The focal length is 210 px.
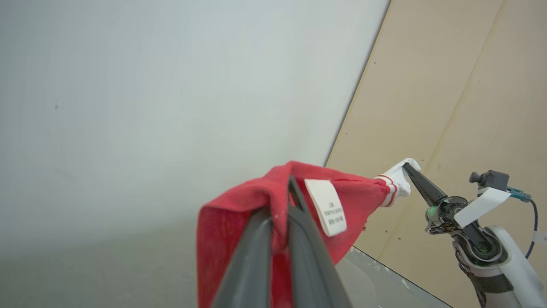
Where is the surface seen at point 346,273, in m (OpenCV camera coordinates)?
(0.232, 0.376, 0.626)

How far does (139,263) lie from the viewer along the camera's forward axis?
1.313 ft

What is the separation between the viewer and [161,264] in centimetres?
41.2

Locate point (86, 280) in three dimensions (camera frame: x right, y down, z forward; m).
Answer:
(-0.304, 0.219, 0.334)

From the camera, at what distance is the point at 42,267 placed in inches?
12.93

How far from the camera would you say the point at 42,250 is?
35.9cm

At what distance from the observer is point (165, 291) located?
1.185 feet

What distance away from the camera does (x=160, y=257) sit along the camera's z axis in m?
0.430

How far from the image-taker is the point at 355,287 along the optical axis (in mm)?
579

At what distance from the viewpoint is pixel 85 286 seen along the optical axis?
323 mm

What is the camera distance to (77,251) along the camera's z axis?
1.256ft

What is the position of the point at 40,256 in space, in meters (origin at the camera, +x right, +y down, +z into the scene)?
(-0.403, 0.190, 0.348)
